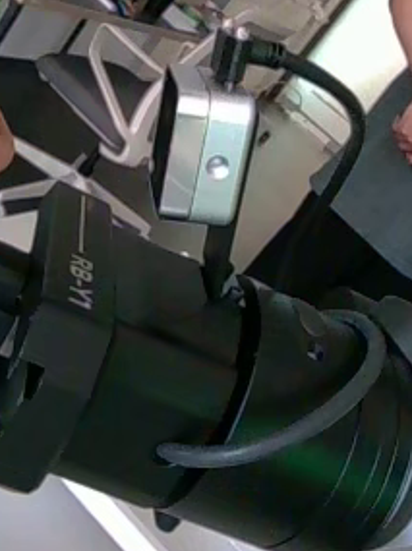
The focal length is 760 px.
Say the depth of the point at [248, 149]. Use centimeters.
21.6 cm
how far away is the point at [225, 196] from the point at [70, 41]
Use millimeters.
3545 mm
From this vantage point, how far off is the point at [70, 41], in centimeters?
352.4 cm
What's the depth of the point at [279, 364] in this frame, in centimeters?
24.1 cm
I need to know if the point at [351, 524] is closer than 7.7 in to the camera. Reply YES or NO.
NO
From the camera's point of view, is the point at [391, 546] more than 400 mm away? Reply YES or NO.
NO
